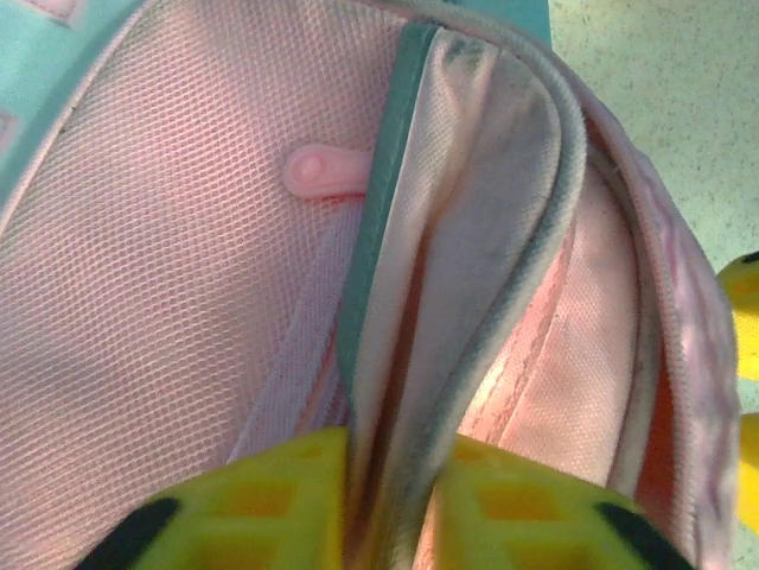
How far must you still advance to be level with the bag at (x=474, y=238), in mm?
17 mm
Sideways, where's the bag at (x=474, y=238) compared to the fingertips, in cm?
1.7 cm to the right
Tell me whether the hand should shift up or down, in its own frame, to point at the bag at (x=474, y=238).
up
